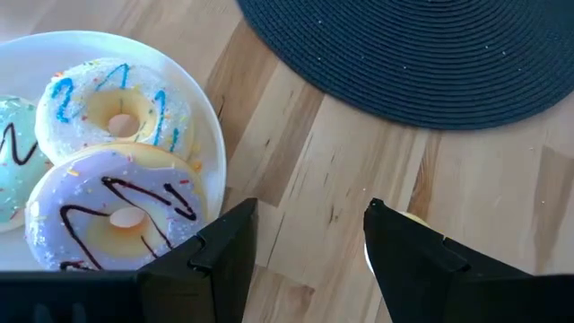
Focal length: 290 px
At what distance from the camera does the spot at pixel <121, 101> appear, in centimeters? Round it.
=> 18 cm
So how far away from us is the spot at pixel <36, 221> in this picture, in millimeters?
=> 127 mm
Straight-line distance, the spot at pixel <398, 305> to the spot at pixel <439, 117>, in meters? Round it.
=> 0.20 m
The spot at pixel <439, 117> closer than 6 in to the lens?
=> nope
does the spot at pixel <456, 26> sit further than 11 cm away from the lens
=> yep
